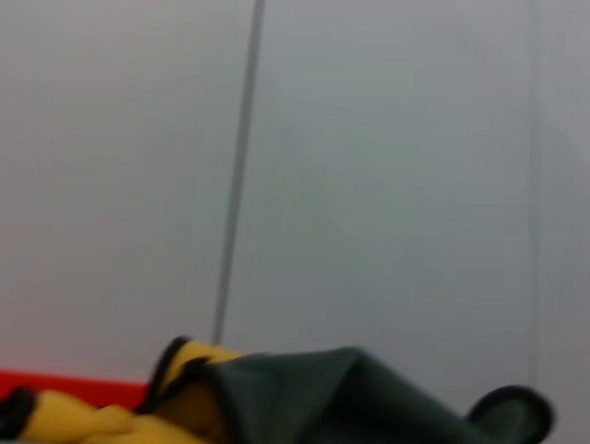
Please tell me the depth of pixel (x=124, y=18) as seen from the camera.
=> 0.442 metres
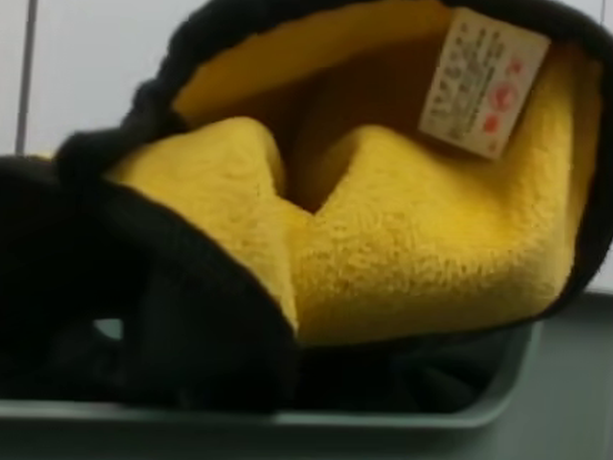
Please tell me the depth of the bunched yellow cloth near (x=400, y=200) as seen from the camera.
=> 0.179 metres
